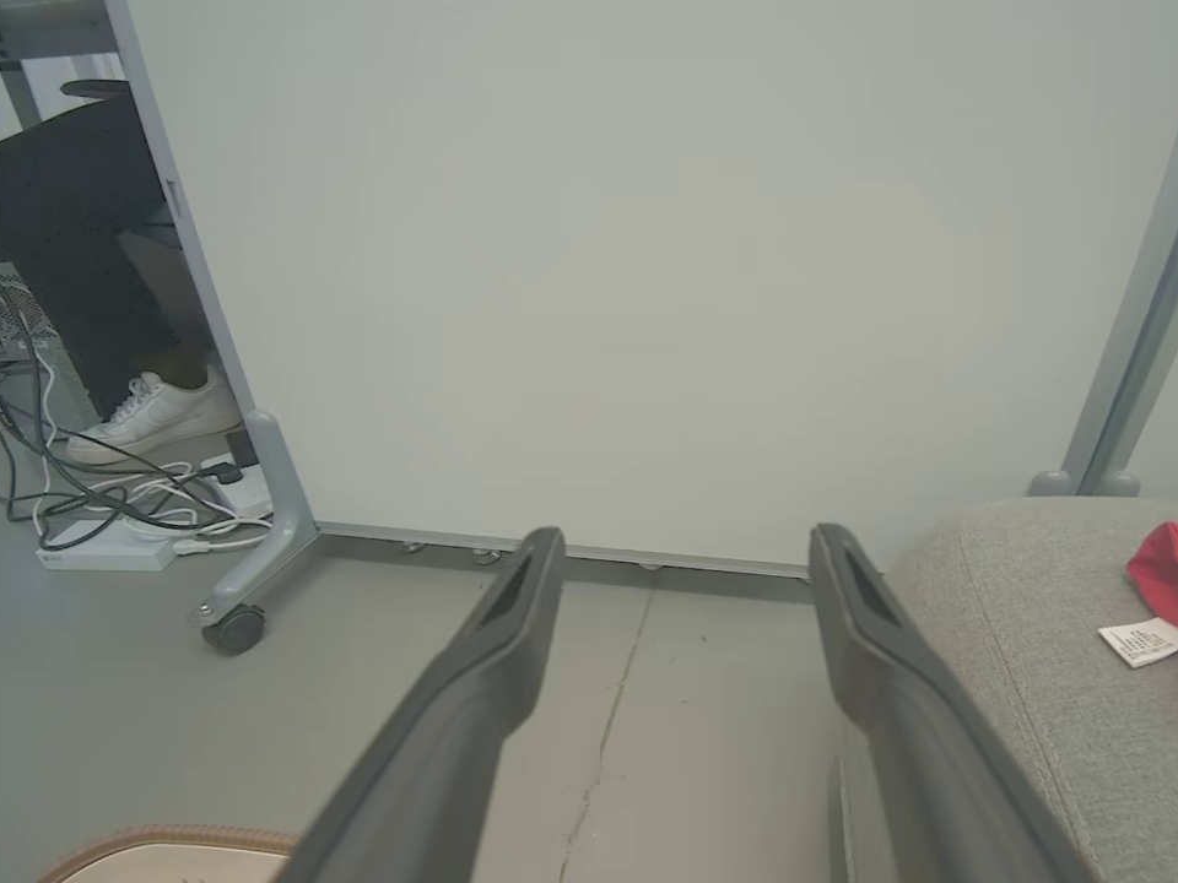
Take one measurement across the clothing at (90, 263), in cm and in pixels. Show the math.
Real size ≈ 46.0 cm
Endpoints: (43, 122), (129, 380)
Size in pixels = √((129 - 43)² + (380 - 122)²) = 272 px
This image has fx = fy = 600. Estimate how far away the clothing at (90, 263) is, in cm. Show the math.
Distance = focal length · real size / size in pixels = 600 · 46.0 / 272 = 101.5 cm
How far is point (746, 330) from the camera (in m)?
0.632
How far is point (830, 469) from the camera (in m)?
0.707
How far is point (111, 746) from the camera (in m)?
0.620
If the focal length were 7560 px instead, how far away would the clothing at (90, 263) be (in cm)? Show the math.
Distance = focal length · real size / size in pixels = 7560 · 46.0 / 272 = 1278.5 cm
